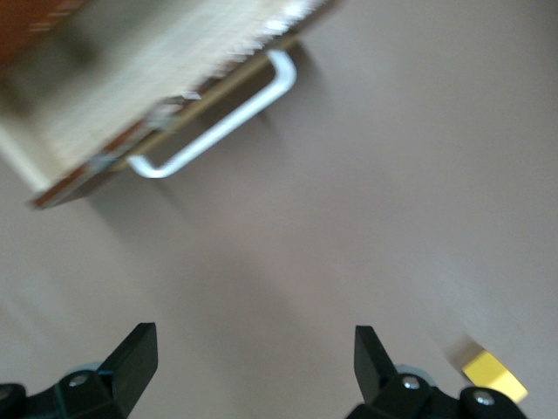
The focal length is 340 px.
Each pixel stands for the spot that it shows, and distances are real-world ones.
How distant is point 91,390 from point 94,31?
1.078 feet

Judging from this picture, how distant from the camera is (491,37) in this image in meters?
0.44

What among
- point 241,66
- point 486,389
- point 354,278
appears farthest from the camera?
point 354,278

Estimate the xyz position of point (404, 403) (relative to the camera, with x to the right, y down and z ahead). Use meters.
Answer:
(0.035, 0.055, 0.095)

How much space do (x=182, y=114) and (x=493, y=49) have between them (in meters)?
0.41

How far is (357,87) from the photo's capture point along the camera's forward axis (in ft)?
1.46

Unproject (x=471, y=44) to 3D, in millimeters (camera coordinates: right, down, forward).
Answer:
(249, -219, 438)

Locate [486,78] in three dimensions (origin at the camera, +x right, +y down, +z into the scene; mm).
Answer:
(274, -176, 446)

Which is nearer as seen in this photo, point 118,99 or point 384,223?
point 118,99

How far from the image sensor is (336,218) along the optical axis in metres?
0.47

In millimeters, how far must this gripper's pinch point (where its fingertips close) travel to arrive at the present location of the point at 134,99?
269

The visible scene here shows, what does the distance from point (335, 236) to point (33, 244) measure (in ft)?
1.38

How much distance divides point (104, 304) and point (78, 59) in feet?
1.08

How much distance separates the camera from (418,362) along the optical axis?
1.690 ft

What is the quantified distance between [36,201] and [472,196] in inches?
20.17

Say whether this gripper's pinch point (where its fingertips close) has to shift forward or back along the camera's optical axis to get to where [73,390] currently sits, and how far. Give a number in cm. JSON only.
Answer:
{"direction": "back", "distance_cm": 6.3}

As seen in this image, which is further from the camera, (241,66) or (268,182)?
(268,182)

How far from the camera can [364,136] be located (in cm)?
45.4

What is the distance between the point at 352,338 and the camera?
0.51 m

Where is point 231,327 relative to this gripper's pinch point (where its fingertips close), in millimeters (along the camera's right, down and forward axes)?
(-62, 112, 332)

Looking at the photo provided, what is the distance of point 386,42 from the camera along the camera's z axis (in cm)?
43.5

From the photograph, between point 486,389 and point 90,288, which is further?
point 90,288

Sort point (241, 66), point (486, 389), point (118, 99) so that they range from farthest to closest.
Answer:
point (118, 99), point (241, 66), point (486, 389)

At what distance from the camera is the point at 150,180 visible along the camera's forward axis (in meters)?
0.46

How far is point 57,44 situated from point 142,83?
0.271 feet

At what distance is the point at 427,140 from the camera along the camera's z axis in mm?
458

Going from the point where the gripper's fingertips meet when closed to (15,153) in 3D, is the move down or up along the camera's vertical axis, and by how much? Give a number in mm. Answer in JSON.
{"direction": "up", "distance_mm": 110}
